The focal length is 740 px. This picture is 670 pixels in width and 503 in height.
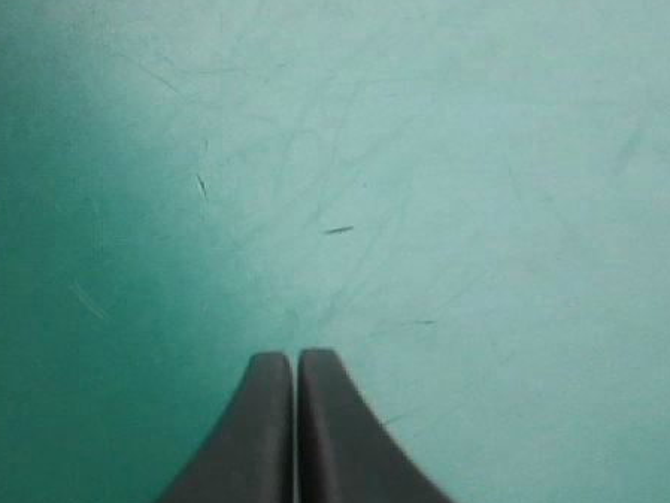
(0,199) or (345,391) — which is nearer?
(345,391)

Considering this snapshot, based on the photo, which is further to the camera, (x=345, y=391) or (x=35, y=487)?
(x=35, y=487)

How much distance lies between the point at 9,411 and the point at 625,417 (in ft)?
0.58

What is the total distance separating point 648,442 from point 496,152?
0.09 metres

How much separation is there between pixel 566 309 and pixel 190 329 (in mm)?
112

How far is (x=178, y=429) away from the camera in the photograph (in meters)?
0.22

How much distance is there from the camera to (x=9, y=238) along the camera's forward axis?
23.9 cm

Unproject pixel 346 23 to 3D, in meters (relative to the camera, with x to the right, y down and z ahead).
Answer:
(0.004, -0.081, 0.259)

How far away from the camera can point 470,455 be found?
211mm

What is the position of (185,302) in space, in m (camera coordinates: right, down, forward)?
(-0.047, 0.016, 0.229)

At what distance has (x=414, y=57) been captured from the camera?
25.3 cm

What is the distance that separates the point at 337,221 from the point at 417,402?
0.06 metres

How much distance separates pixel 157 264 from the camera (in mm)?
234

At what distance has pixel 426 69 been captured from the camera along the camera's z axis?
25.1 cm

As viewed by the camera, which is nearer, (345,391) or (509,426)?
(345,391)

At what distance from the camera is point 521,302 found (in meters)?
0.22

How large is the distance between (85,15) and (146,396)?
0.467 feet

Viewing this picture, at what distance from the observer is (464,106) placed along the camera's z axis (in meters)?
0.25

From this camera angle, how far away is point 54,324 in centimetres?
22.9

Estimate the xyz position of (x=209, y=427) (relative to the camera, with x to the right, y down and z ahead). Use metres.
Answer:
(-0.037, 0.051, 0.217)

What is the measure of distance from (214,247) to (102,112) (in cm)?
6.6
